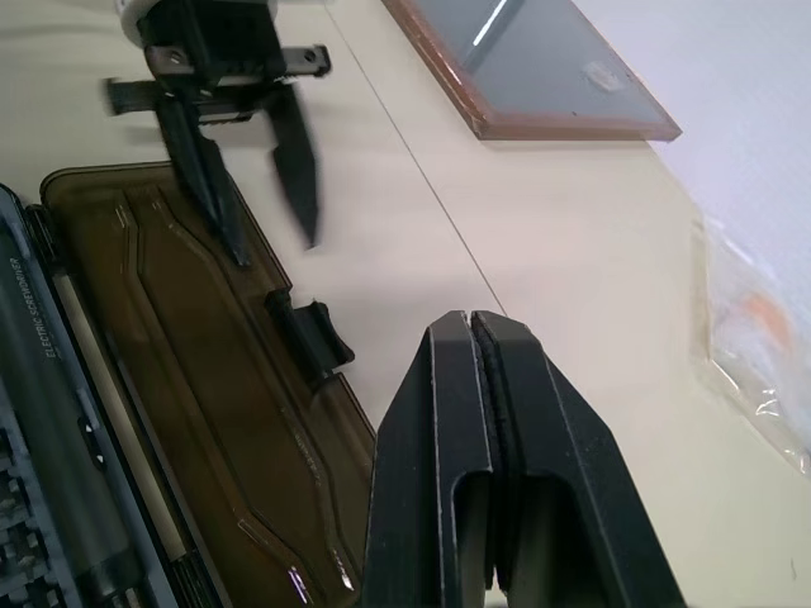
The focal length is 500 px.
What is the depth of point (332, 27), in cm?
42.1
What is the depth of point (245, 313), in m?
0.225
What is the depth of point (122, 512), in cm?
15.5
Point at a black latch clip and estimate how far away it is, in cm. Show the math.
Pixel: (313, 336)
Edges: (286, 291), (332, 372)
Size in the image = √((332 - 286)² + (372 - 291)²) = 93 px
Physical size ≈ 4.4 cm
Distance = focal length · physical size / size in the image = 500 · 4.4 / 93 = 23.7 cm
